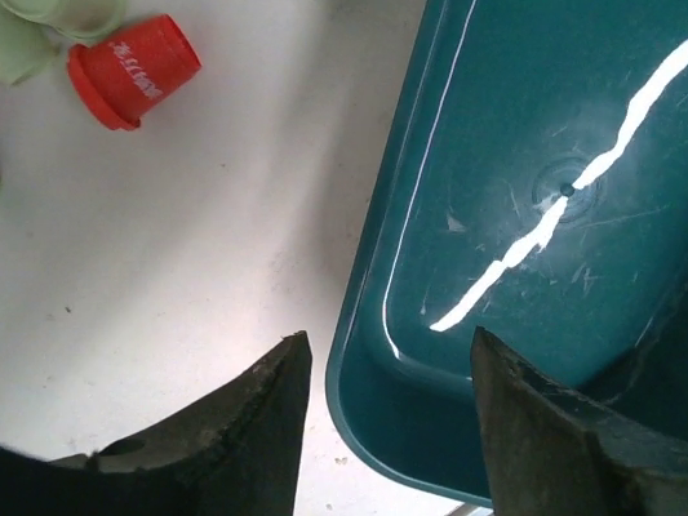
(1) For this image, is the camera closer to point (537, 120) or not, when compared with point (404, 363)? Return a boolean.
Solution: true
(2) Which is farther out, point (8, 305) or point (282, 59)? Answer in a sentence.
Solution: Between point (8, 305) and point (282, 59), the object deeper in the scene is point (8, 305).
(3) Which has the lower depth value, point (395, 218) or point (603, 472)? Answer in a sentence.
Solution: Weighing point (395, 218) against point (603, 472) for camera distance, the nearer is point (603, 472).
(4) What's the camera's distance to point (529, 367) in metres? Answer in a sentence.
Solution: Point (529, 367) sits 0.112 metres from the camera.
